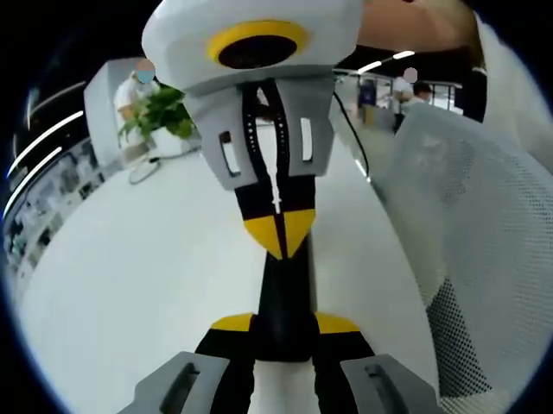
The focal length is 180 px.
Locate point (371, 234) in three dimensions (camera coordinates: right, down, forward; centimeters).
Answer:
(9.3, 1.2, 18.7)

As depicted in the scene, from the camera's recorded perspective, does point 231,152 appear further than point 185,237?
Yes

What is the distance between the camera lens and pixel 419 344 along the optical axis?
0.290 ft

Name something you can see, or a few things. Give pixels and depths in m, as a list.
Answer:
- slim black remote (282, 293): 0.127 m

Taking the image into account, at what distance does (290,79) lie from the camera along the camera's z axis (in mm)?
73

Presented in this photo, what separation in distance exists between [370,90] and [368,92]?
8.8cm

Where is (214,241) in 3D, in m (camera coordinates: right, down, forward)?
(-0.082, 0.021, 0.197)

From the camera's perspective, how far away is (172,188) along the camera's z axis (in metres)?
0.334

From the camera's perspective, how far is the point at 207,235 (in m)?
0.206

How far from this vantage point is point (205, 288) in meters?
0.149

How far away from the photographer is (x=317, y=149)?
0.318 ft

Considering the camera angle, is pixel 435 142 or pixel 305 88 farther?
pixel 435 142

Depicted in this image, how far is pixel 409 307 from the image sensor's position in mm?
115

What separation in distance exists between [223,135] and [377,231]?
179 millimetres

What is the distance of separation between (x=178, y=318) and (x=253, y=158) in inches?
5.69

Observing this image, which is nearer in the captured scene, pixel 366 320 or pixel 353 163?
pixel 366 320

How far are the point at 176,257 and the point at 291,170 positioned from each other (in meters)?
0.167

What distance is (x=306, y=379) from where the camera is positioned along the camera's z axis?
87 mm
